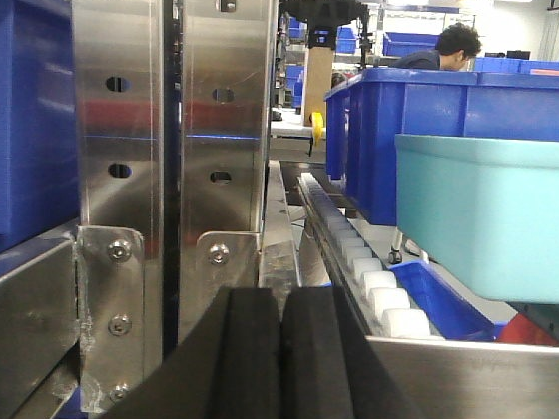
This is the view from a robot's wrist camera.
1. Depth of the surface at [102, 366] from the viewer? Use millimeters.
~319 millimetres
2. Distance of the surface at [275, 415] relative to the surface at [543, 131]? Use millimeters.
~558 millimetres
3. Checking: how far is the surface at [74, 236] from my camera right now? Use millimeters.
~302 millimetres
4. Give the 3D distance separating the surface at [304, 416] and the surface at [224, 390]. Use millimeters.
~15 millimetres
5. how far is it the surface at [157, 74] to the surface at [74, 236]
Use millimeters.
~114 millimetres
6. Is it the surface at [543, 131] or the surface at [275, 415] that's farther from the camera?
the surface at [543, 131]
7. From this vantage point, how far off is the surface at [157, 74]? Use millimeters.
~265 millimetres
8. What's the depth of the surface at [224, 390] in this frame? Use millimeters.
~83 millimetres
